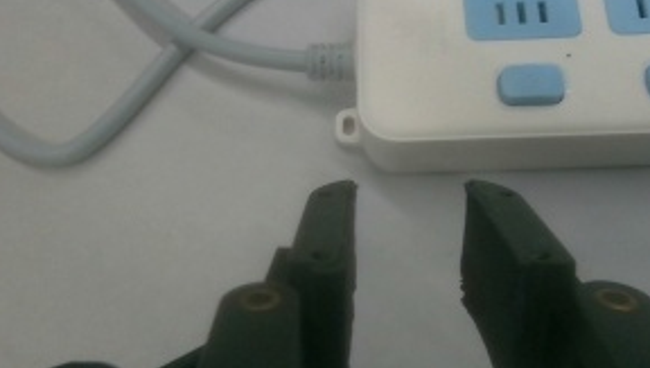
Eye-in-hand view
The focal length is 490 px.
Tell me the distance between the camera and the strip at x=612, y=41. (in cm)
13.7

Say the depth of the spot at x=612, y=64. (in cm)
13.5

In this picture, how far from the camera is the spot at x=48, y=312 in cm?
16.7

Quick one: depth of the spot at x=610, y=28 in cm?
13.8

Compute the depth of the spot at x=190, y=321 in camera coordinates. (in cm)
16.0

